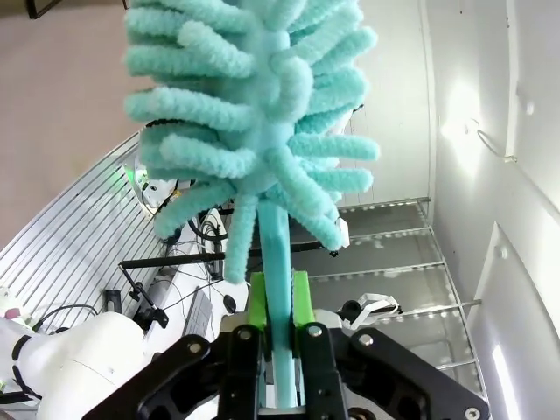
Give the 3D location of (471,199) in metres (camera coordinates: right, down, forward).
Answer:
(1.782, -0.141, 2.626)

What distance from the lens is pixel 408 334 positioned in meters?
2.59

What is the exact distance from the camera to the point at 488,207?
7.361ft

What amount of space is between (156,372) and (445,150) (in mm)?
3711

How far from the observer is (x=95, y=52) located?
0.67 metres

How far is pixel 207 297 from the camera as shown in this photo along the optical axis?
1266mm

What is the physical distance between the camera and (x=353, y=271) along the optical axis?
132.72 inches

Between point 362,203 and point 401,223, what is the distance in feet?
2.11

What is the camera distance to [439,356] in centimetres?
231.1

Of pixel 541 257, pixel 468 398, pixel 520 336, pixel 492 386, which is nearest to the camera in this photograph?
pixel 468 398

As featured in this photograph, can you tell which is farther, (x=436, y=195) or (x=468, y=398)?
(x=436, y=195)

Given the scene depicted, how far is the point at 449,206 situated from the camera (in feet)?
10.85

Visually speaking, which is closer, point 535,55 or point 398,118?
point 535,55

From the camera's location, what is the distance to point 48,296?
617mm

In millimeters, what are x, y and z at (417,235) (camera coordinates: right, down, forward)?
(1636, 252, 3584)

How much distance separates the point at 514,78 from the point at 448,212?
2.10 m

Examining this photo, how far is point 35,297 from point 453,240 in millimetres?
3643

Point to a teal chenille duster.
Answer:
(254, 115)
